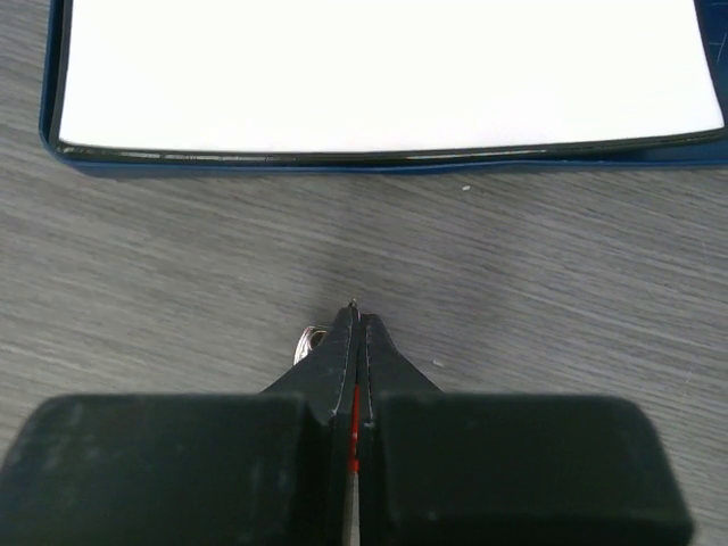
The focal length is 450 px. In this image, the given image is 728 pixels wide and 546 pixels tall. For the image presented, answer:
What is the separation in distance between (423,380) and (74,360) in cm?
13.0

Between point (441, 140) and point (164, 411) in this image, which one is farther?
point (441, 140)

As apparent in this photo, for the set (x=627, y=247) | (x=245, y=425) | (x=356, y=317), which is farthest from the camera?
(x=627, y=247)

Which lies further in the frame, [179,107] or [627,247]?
[627,247]

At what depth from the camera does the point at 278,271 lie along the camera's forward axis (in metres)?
0.16

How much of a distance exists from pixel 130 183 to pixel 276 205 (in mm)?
54

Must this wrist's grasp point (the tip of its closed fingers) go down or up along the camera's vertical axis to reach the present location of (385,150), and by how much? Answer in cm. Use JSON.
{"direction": "up", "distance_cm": 5.8}

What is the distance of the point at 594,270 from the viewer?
0.16 m

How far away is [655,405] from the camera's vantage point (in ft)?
0.52

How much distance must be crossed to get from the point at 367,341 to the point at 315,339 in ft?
0.15

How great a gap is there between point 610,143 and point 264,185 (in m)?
0.12

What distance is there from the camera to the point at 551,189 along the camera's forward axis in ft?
0.54

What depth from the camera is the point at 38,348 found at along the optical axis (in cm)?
15.4

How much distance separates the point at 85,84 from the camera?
0.456 ft

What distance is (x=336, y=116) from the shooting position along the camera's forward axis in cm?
14.8

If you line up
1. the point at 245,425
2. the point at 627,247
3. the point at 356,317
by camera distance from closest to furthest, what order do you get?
the point at 245,425, the point at 356,317, the point at 627,247

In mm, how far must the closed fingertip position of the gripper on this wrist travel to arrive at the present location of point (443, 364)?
34

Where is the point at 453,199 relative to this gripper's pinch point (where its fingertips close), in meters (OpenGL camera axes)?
(0.035, 0.045, -0.014)

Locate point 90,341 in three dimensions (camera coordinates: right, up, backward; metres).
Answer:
(-0.097, -0.024, -0.155)

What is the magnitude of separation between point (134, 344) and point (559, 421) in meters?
0.16

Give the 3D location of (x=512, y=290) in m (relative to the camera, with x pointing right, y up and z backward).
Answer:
(0.053, -0.007, -0.161)

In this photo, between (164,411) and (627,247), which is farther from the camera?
(627,247)

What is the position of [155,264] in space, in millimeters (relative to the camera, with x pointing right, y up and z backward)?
(-75, 3, -158)

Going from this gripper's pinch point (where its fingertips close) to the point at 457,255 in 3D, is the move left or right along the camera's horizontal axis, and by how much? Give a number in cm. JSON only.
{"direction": "right", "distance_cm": 3.6}

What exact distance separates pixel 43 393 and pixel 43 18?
0.456 ft

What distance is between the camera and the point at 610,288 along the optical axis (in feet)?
0.53

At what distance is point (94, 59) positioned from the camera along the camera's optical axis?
14.1 cm
